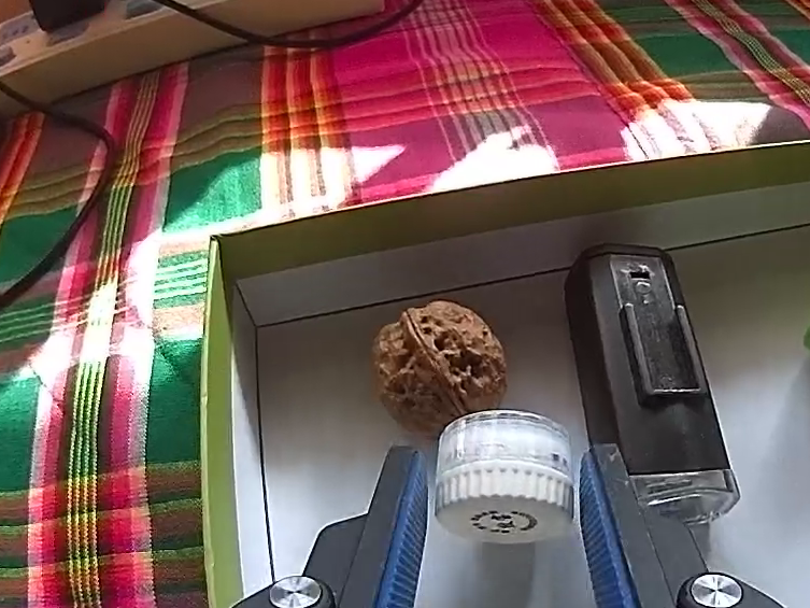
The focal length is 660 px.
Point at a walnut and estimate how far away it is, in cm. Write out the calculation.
Location: (437, 359)
Edges: (377, 391), (495, 338)
Span in the image = sqrt((495 - 377)**2 + (391 - 338)**2) = 129 px
Physical span ~ 2.8 cm
Depth = focal length * physical span / span in the image = 660 * 2.8 / 129 = 14.3 cm
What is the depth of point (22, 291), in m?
0.180
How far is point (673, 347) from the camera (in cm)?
14.1
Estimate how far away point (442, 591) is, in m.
0.127
